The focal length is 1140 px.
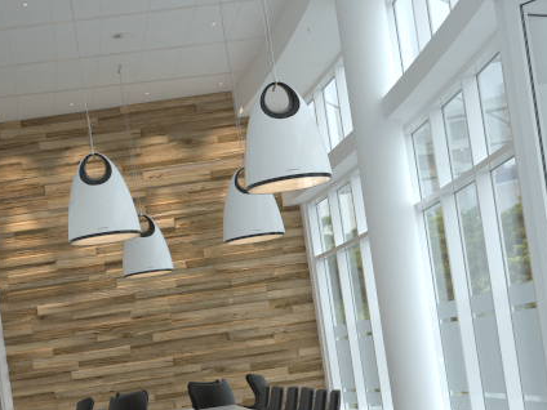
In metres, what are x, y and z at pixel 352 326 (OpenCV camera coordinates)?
(1.44, 2.21, 20.79)

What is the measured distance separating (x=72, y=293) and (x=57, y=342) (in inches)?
39.8

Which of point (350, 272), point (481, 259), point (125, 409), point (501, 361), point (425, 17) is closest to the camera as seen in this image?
point (501, 361)

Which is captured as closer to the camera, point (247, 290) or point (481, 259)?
point (481, 259)

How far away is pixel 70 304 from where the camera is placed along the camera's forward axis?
72.7 ft

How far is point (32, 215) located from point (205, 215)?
3.40 m

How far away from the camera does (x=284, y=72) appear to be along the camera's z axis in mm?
20002

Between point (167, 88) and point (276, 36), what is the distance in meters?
3.71

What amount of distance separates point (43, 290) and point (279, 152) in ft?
39.3

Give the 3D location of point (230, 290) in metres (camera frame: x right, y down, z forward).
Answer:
(-0.85, 1.68, 22.48)

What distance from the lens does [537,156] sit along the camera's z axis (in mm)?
6147

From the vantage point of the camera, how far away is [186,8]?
1746cm

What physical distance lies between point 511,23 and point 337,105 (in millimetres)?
14235

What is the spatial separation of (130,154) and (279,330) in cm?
454

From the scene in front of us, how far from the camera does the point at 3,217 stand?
73.2ft

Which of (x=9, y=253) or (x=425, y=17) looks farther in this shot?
(x=9, y=253)

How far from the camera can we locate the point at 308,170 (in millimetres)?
11295

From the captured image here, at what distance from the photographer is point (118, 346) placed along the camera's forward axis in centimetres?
2217

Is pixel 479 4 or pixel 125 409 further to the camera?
pixel 125 409

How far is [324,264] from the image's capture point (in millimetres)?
22448

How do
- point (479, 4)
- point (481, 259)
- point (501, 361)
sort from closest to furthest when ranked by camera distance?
1. point (479, 4)
2. point (501, 361)
3. point (481, 259)

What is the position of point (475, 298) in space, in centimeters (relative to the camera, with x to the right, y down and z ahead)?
(249, 117, 1433)

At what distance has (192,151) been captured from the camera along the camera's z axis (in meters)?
22.8
